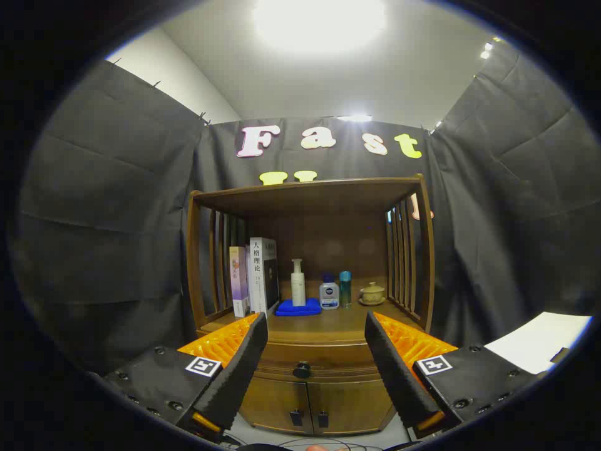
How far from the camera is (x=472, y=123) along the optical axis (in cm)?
79.6

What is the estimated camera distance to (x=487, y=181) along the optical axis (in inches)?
29.96

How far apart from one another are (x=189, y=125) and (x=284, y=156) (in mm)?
866

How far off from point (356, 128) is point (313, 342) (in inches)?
62.21

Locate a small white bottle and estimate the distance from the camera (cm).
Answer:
(328,292), 60.0 cm

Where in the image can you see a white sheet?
(539,347)

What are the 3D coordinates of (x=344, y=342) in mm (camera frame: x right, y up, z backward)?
(86, -279, -356)

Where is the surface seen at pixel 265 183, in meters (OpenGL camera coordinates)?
(-0.210, 0.289, -1.191)

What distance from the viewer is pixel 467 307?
730 mm

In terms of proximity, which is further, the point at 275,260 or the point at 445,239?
the point at 445,239

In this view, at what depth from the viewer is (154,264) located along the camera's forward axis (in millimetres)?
817

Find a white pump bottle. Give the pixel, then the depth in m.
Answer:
(298, 283), 0.633 m

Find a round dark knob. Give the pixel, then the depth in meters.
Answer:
(301,369), 0.329 meters

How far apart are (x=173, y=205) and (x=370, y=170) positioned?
1.221 m

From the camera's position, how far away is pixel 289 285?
720mm

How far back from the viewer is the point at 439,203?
1147 mm

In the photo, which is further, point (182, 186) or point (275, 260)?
point (182, 186)

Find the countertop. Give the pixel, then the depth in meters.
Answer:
(339, 322), 0.472 meters

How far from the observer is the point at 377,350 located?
9.7cm

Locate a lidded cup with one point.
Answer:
[373, 292]

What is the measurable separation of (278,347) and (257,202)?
16.55 inches

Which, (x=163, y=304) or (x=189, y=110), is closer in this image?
(x=163, y=304)

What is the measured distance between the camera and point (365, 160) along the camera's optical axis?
1.247 m
